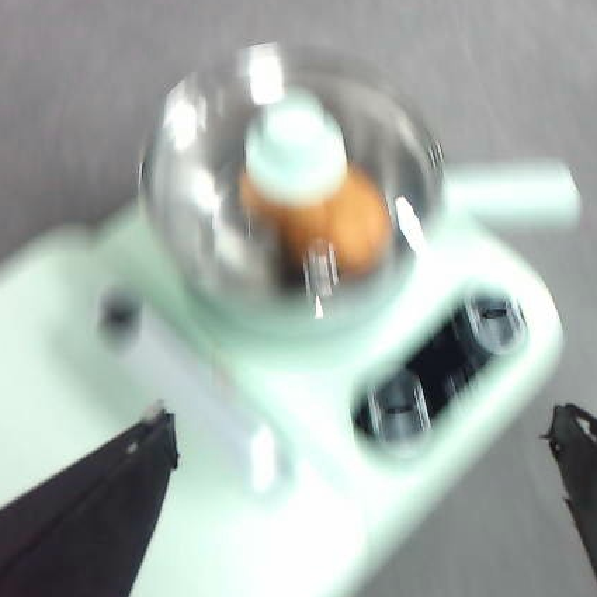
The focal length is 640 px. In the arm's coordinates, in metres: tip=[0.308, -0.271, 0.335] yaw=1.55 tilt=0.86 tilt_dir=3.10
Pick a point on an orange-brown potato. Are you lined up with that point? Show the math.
Orange-brown potato: at (343, 225)
Spot straight below the gripper: (361, 547)
Offset right in the image ≈ -0.010 m
Offset up in the image ≈ 0.143 m
Image right, in the arm's axes = (cos(yaw), sin(yaw)) = (cos(1.55), sin(1.55)) = (0.021, 1.000)
Image up, in the arm's axes = (-sin(yaw), cos(yaw)) = (-1.000, 0.021)
Move = offset right * image right + offset up * image up = -0.010 * (0.021, 1.000) + 0.143 * (-1.000, 0.021) = (-0.143, -0.007) m
Goal = tip + move = (0.308, -0.271) + (-0.143, -0.007) = (0.165, -0.278) m
Length of the move = sqrt((-0.143)^2 + (-0.007)^2) = 0.143 m
Lined up (within 0.02 m)? 0.143 >= 0.02, so no
